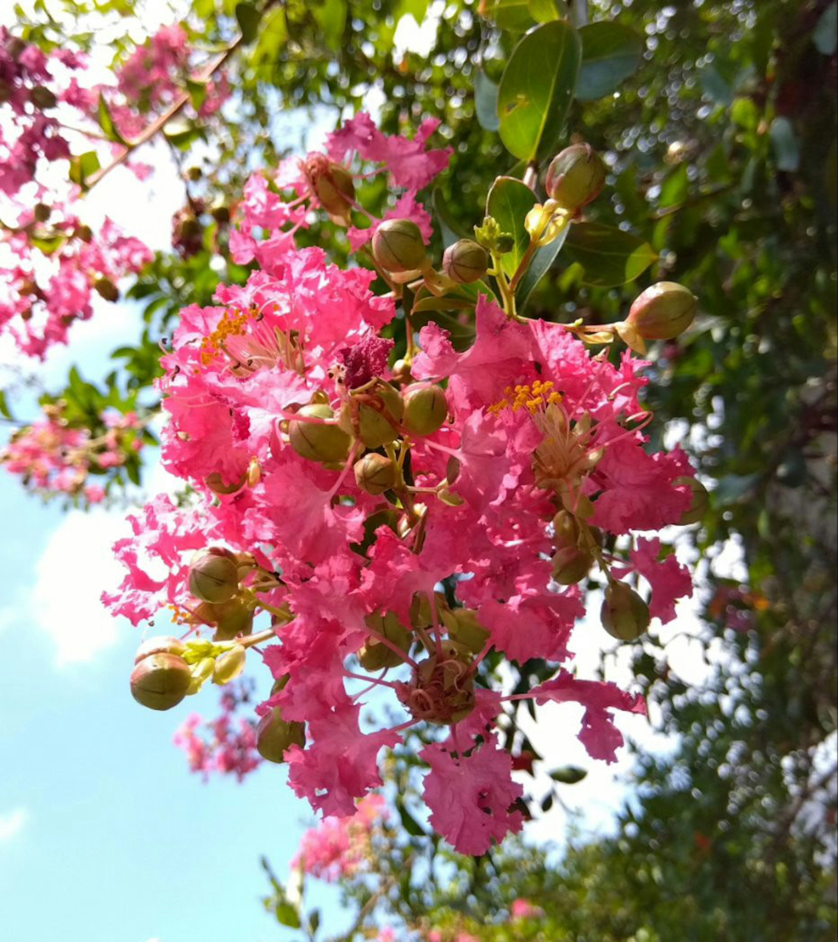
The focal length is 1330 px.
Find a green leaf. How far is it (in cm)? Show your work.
Location: (537, 90)
Edge pixels: (520, 158), (558, 21)
Span in the image = sqrt((558 - 520)^2 + (158 - 21)^2) = 142 px
Actual span: about 2.7 cm
Distance = focal length * actual span / span in the image = 1330 * 2.7 / 142 = 25.3 cm
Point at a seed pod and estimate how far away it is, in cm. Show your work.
Location: (663, 311)
Edge pixels: (630, 326), (695, 297)
Span in the image = sqrt((695 - 630)^2 + (326 - 297)^2) = 71 px
Actual span: about 1.2 cm
Distance = focal length * actual span / span in the image = 1330 * 1.2 / 71 = 22.5 cm
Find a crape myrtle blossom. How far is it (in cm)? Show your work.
Location: (391, 520)
Edge pixels: (250, 187), (521, 819)
Span in the image = sqrt((521 - 250)^2 + (819 - 187)^2) = 688 px
Actual span: about 10.6 cm
Distance = focal length * actual span / span in the image = 1330 * 10.6 / 688 = 20.5 cm
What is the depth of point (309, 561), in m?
0.20
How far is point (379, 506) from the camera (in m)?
0.21
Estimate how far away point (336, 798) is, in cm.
19.6
